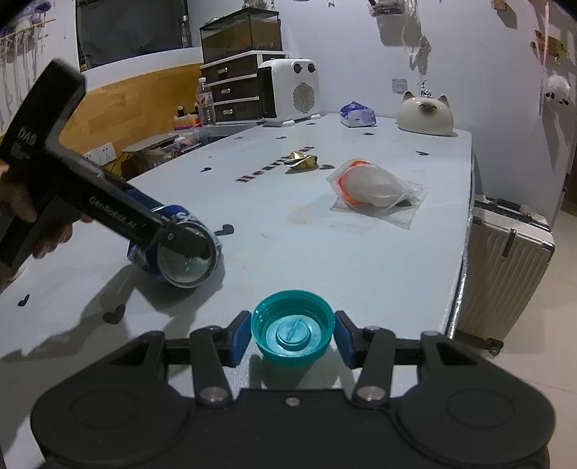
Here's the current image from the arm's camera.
the teal bottle cap range from camera (cm) = 14.1
line length the spot at pixel (473, 112) to the suitcase at pixel (505, 274) (cm) = 54.5
more distant: the spot at pixel (264, 101) or the spot at pixel (167, 253) = spot at pixel (264, 101)
pixel of the can = (180, 269)
